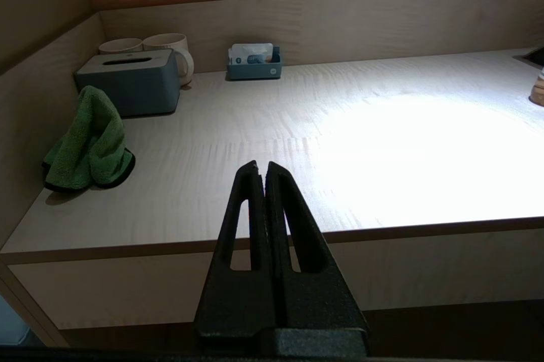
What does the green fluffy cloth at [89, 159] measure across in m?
The breadth of the green fluffy cloth at [89, 159] is about 0.097m.
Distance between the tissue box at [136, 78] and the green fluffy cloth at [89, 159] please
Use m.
The green fluffy cloth at [89, 159] lies at a distance from the tissue box at [136, 78] of about 0.189m.
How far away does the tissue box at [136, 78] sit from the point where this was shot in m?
The range from the camera to the tissue box at [136, 78] is 0.553m.
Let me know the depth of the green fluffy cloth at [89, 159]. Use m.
The distance from the camera to the green fluffy cloth at [89, 159] is 0.437m.
